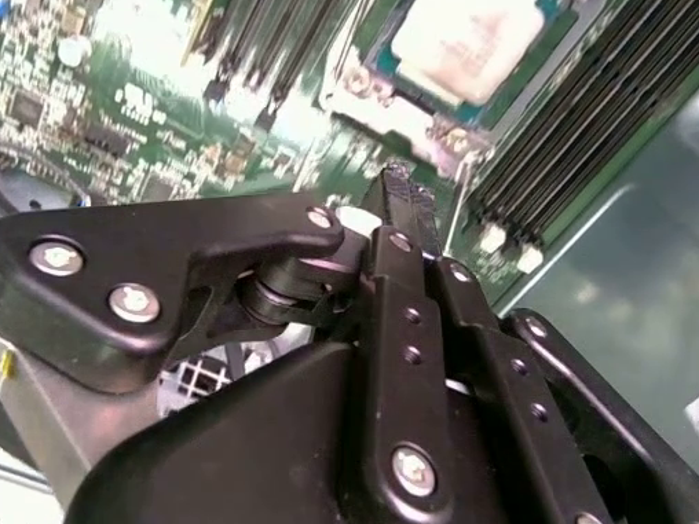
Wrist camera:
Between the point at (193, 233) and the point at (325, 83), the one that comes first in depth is the point at (193, 233).
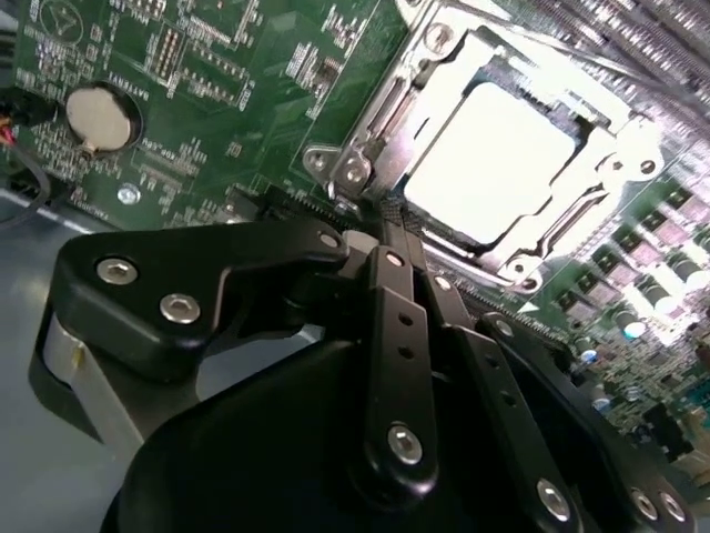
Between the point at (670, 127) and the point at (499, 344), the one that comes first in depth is the point at (499, 344).
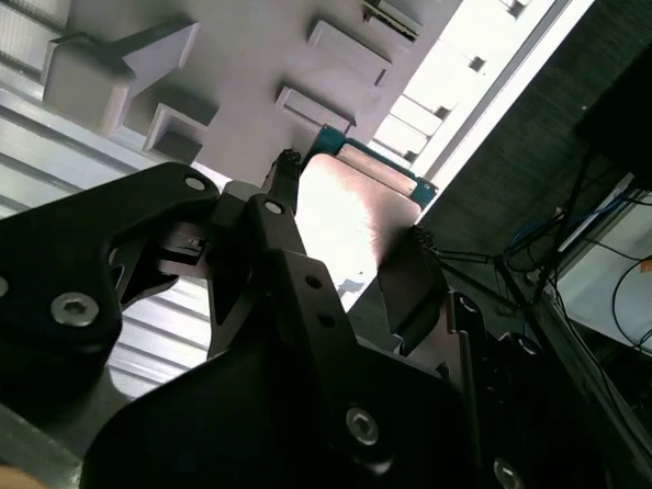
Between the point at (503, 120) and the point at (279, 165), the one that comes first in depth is the point at (279, 165).
